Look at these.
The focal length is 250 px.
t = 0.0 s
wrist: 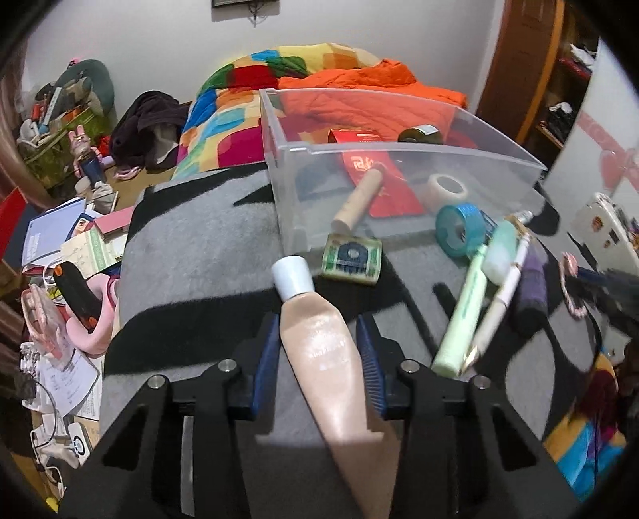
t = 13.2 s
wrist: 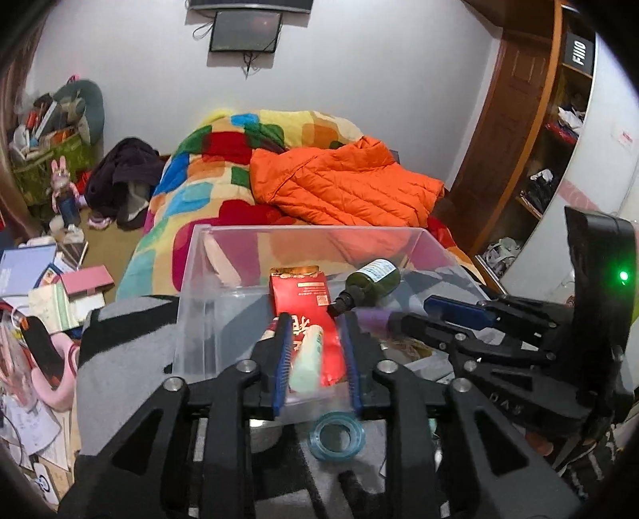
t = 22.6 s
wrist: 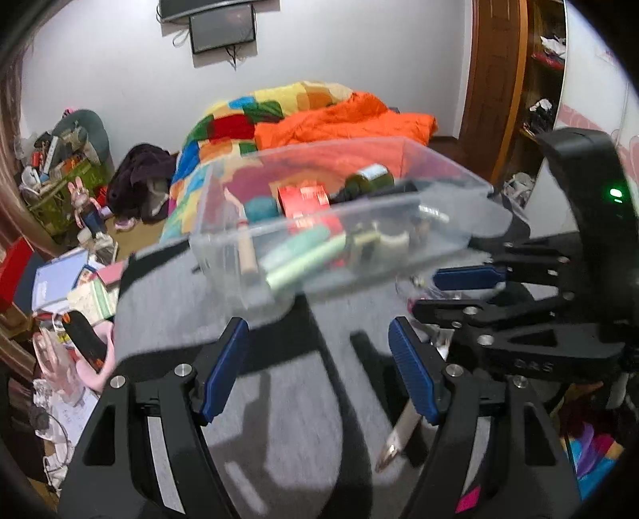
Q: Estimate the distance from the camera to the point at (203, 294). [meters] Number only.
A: 0.193
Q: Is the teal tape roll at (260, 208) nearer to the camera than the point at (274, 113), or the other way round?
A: teal tape roll at (260, 208)
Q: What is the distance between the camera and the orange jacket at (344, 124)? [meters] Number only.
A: 0.585
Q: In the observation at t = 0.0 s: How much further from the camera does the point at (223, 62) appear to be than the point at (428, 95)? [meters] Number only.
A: 0.616
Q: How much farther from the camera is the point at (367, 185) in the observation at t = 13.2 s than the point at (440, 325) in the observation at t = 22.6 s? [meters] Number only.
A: 0.408
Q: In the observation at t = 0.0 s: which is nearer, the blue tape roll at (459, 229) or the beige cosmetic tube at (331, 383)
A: beige cosmetic tube
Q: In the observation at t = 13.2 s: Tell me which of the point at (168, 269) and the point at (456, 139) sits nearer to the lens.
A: point at (168, 269)
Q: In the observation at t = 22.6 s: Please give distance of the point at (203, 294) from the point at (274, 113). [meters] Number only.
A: 0.790
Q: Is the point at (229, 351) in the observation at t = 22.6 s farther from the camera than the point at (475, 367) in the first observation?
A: No.
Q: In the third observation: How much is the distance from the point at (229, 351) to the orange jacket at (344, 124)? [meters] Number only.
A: 0.641
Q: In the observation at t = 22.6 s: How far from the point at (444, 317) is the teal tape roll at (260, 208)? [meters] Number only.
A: 0.218
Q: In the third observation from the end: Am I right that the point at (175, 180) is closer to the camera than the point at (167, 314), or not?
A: No.
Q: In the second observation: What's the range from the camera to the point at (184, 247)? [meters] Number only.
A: 0.370
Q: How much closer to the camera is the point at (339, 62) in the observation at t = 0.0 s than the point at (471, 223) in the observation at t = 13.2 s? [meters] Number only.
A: 1.332
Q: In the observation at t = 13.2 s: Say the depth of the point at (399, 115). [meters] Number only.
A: 1.650
